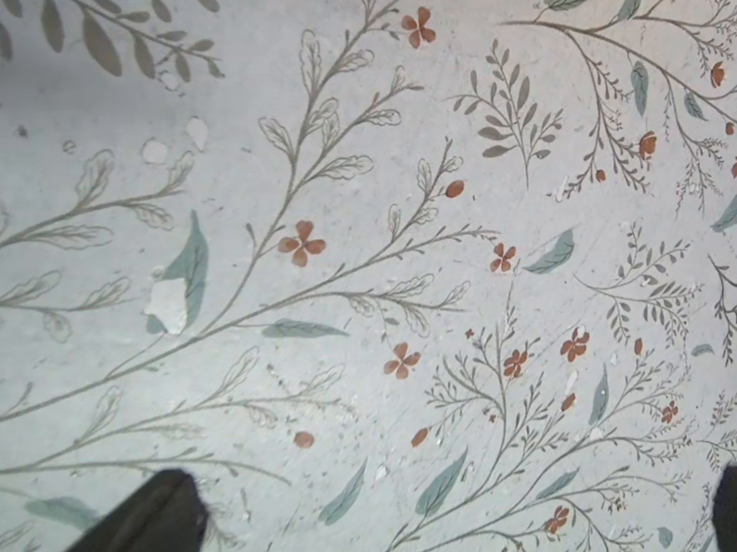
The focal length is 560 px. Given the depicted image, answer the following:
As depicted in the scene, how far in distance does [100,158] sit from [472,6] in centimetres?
11.5

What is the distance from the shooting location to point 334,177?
0.18 metres

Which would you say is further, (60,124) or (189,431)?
(189,431)

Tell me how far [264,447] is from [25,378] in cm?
7.1

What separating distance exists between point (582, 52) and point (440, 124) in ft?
0.21

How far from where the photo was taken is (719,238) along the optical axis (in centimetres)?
26.6

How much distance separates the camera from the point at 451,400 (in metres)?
0.23

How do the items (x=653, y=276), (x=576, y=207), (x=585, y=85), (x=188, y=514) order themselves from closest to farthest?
(x=188, y=514) < (x=585, y=85) < (x=576, y=207) < (x=653, y=276)

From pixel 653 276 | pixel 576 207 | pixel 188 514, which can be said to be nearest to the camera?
pixel 188 514

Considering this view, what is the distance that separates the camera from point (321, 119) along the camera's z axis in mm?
170

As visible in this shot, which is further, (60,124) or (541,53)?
(541,53)

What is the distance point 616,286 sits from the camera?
246 millimetres

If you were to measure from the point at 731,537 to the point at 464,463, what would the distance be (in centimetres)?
16.2

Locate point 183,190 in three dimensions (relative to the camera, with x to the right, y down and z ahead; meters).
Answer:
(-0.049, -0.023, 0.165)

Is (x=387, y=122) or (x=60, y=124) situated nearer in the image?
(x=60, y=124)

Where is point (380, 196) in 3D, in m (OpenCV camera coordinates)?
(0.005, -0.025, 0.186)

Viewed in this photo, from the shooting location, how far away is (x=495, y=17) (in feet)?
0.58

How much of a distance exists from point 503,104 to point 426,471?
0.467 feet

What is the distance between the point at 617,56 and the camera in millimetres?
200

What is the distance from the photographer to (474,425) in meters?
0.24

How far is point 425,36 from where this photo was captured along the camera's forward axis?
0.17 metres

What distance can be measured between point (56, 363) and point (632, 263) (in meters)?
0.22

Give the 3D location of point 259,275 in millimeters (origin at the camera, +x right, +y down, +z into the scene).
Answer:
(-32, -2, 182)
